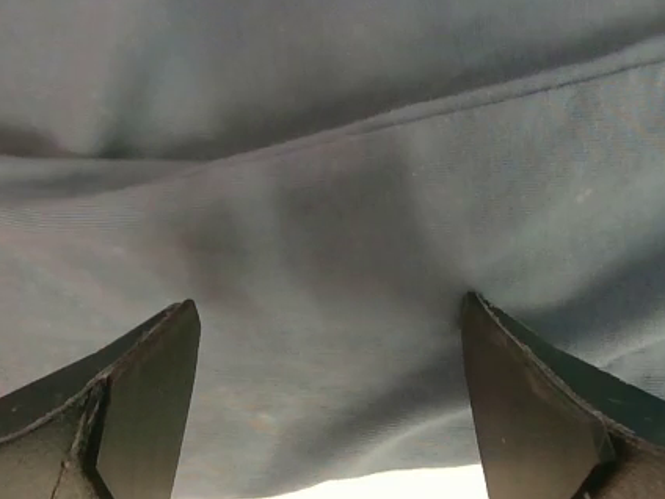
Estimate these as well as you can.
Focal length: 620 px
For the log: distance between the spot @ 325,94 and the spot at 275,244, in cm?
4.0 cm.

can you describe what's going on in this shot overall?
a grey, wrinkled piece of fabric fills nearly the whole view, with a long edge or fold running across the upper part. two dark gripper fingers poke in from the lower left and lower right, and there's a bright pale patch at the bottom between them.

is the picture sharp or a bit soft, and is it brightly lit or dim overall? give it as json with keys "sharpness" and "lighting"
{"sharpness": "a bit soft", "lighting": "dim"}

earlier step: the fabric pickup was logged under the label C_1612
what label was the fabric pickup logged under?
the fabric pickup was logged under C_1612.

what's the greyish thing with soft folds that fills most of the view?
a piece of fabric

